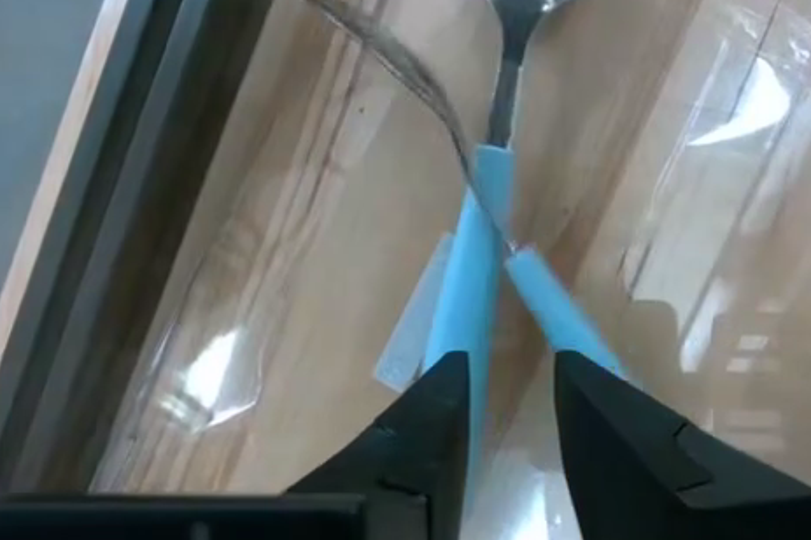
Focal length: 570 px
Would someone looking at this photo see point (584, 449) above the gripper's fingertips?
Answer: No.
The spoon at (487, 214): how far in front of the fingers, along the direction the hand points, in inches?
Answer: I'd say 0.4 inches.
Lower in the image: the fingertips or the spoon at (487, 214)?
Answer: The fingertips are lower in the image.
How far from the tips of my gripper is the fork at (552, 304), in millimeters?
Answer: 16 millimeters from the fingertips.
